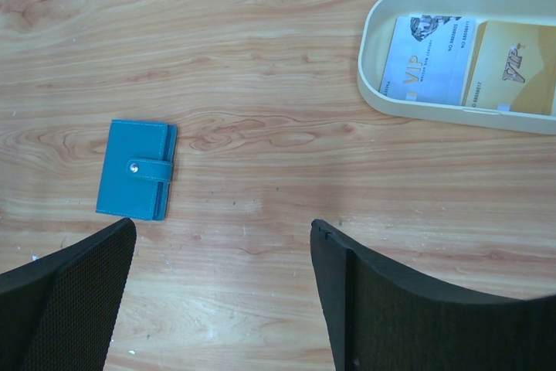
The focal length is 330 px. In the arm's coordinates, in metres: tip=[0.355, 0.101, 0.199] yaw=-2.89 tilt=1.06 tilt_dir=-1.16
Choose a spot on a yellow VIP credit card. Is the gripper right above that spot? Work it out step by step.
Yellow VIP credit card: pixel (517, 56)
Where the gripper would land: (280, 235)
Offset right in the image ≈ 0.204 m
Offset up in the image ≈ 0.147 m
Image right, in the arm's axes = (cos(yaw), sin(yaw)) = (cos(-2.89), sin(-2.89)) = (-0.969, -0.249)
Image up, in the arm's axes = (-sin(yaw), cos(yaw)) = (0.249, -0.969)
Move = offset right × image right + offset up × image up = 0.204 × (-0.969, -0.249) + 0.147 × (0.249, -0.969) = (-0.161, -0.193) m
Goal = tip + move = (0.355, 0.101) + (-0.161, -0.193) = (0.194, -0.092) m
Distance to move = √((-0.161)² + (-0.193)²) = 0.251 m
Lined up (within 0.02 m)? 0.251 ≥ 0.02, so no
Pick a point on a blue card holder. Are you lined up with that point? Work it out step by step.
Blue card holder: pixel (137, 168)
Where the gripper would land: (280, 235)
Offset right in the image ≈ -0.144 m
Offset up in the image ≈ 0.069 m
Image right, in the arm's axes = (cos(yaw), sin(yaw)) = (cos(-2.89), sin(-2.89)) = (-0.969, -0.249)
Image up, in the arm's axes = (-sin(yaw), cos(yaw)) = (0.249, -0.969)
Move = offset right × image right + offset up × image up = -0.144 × (-0.969, -0.249) + 0.069 × (0.249, -0.969) = (0.157, -0.031) m
Goal = tip + move = (0.355, 0.101) + (0.157, -0.031) = (0.512, 0.070) m
Distance to move = √(0.157² + (-0.031)²) = 0.160 m
Lined up (within 0.02 m)? 0.160 ≥ 0.02, so no
